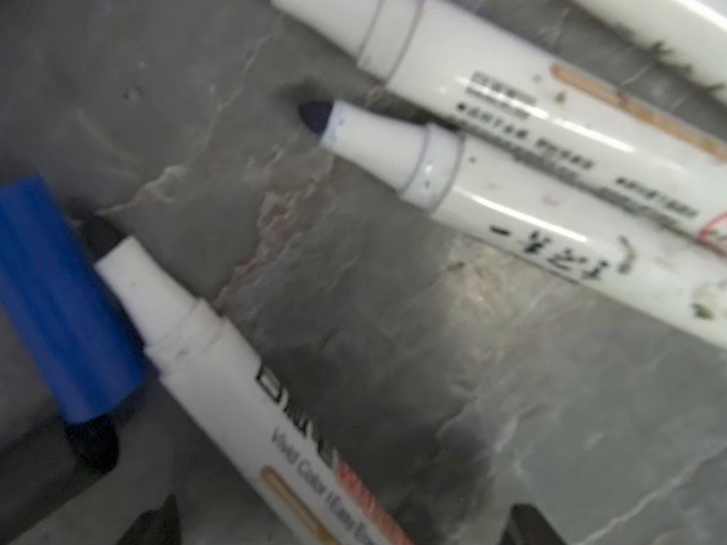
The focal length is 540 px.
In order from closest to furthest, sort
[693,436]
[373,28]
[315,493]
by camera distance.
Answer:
[373,28], [315,493], [693,436]

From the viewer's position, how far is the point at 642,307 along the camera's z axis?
0.299 ft

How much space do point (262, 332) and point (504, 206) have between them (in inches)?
1.77

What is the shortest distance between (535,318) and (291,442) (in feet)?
0.156

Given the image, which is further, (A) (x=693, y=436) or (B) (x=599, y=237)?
(A) (x=693, y=436)

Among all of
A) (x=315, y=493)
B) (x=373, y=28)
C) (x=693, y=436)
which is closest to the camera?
(x=373, y=28)

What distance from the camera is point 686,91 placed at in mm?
93

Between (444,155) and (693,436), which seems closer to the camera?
(444,155)

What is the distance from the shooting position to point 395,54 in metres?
0.073

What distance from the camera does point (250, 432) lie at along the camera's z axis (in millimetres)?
87

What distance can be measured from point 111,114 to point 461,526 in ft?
0.315

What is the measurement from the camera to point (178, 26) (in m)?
0.078

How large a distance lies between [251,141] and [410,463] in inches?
2.49

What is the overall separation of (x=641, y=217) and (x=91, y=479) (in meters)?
0.095

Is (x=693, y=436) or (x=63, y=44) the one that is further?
(x=693, y=436)

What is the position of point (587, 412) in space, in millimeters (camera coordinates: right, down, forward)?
(42, 24, 108)

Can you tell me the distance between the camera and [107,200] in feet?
0.277

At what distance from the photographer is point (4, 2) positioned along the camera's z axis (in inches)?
2.91

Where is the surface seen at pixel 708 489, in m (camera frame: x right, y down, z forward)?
(0.068, 0.040, 0.117)

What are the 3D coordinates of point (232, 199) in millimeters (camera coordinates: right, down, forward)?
(-22, -11, 87)

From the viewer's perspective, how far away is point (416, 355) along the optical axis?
9.9cm

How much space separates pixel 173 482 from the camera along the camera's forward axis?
0.332 feet

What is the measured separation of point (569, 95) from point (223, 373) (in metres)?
0.064
